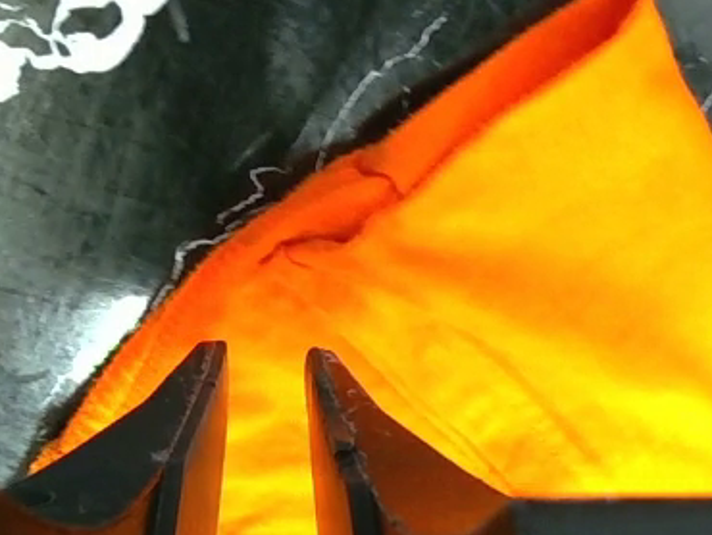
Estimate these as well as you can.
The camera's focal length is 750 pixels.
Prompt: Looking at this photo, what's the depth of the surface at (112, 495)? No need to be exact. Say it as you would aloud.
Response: Seven centimetres

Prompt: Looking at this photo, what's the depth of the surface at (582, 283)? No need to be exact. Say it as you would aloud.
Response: Seventeen centimetres

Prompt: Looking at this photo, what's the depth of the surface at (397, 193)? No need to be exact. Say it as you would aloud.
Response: Fifteen centimetres

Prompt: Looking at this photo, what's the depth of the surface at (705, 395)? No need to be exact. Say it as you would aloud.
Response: Nineteen centimetres

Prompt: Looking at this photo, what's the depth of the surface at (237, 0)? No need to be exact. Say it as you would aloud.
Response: Fourteen centimetres

